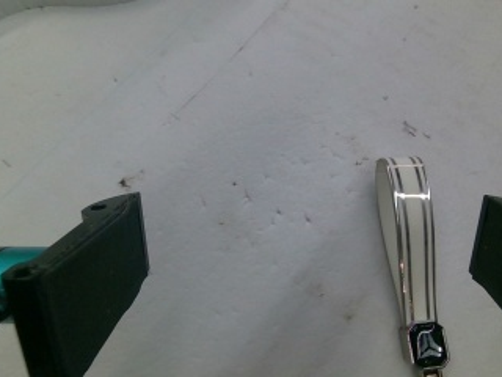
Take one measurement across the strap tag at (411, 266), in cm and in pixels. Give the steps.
Physical span ~ 1.9 cm
Edges: (389, 269), (434, 264)
Span in pixels = sqrt((434 - 389)**2 + (269 - 264)**2) = 45 px
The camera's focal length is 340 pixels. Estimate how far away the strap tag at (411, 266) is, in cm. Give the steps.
Depth = focal length * physical span / span in pixels = 340 * 1.9 / 45 = 14.4 cm
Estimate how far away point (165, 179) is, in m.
0.162
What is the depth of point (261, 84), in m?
0.181
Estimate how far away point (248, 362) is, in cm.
13.9
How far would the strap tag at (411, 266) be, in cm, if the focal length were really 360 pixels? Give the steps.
Depth = focal length * physical span / span in pixels = 360 * 1.9 / 45 = 15.2 cm
